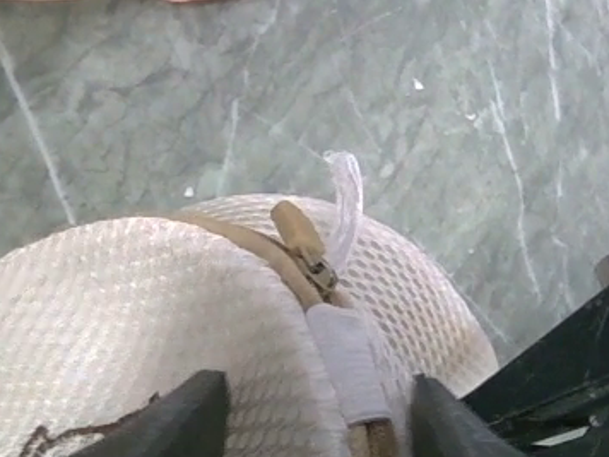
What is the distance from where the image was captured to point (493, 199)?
15.45 inches

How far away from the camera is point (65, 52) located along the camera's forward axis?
298 mm

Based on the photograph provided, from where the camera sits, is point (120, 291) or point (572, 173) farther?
point (572, 173)

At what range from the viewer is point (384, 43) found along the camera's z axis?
369 millimetres

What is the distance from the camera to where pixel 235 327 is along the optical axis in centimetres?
14.6

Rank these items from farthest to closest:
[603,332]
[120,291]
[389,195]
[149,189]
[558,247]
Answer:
[558,247], [389,195], [149,189], [120,291], [603,332]

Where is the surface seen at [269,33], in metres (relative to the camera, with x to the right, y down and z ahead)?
(-0.015, -0.086, 0.340)

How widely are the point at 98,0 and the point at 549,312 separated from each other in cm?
27.5

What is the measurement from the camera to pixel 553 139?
0.418 m

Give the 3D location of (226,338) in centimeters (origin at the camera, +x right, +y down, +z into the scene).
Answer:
(-1.5, 2.2, 14.7)

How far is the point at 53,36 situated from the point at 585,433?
0.812 feet

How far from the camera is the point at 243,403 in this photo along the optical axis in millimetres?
139

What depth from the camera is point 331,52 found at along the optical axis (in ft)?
1.164

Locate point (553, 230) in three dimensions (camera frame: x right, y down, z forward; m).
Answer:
(0.141, 0.001, 0.410)

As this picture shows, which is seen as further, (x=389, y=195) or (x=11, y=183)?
(x=389, y=195)

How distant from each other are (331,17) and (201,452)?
27.9 centimetres

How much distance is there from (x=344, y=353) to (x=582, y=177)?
33.2cm

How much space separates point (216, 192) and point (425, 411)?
21.6 centimetres

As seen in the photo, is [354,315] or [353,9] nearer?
[354,315]

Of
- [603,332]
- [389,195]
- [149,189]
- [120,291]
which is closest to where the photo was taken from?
[603,332]

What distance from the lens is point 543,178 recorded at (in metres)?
0.411

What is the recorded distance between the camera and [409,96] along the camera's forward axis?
373 mm

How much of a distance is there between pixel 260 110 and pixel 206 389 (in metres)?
0.223
